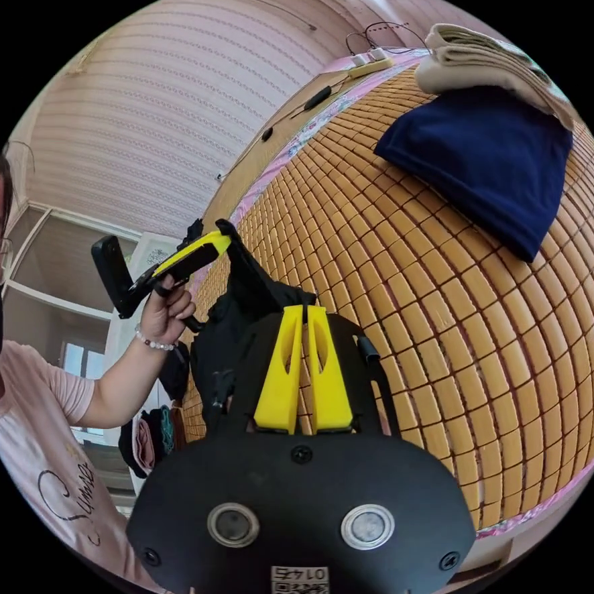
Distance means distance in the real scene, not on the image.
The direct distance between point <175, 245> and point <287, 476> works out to 82 inches.
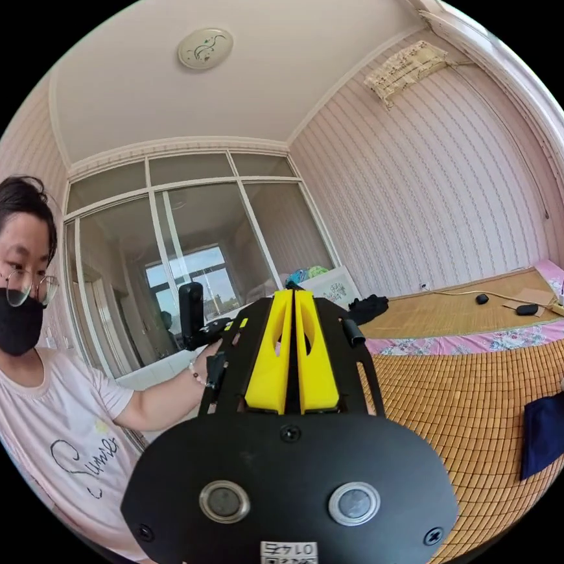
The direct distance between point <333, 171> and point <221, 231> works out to 58 inches.
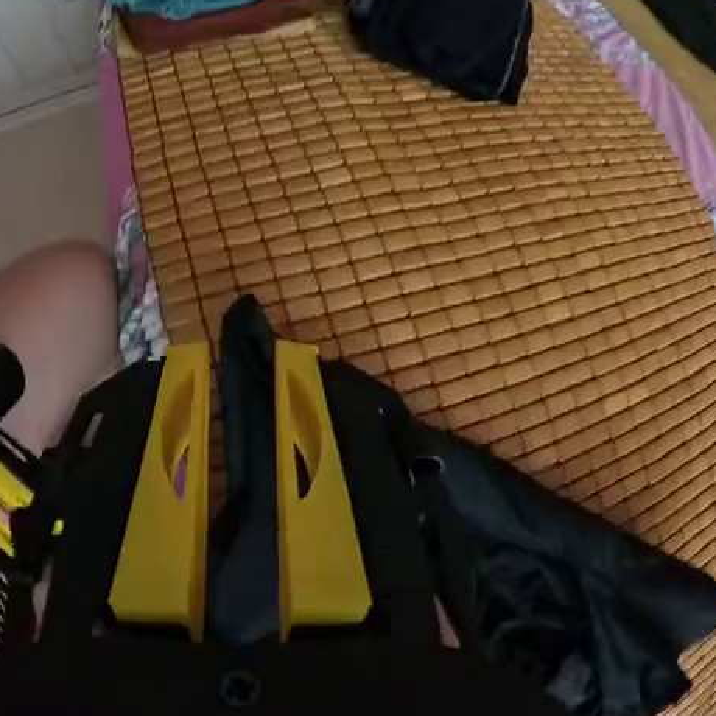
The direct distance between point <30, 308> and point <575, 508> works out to 23 inches.
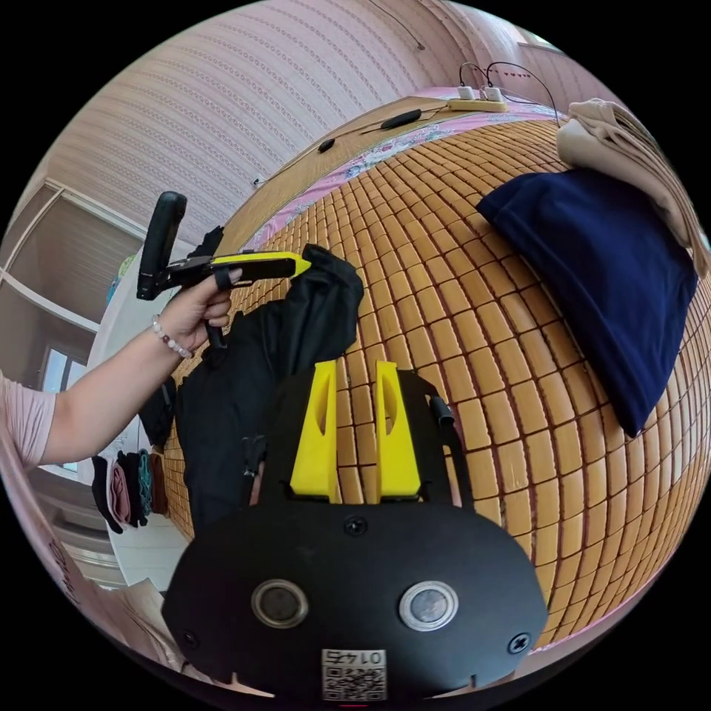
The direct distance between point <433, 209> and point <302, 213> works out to 14 inches.
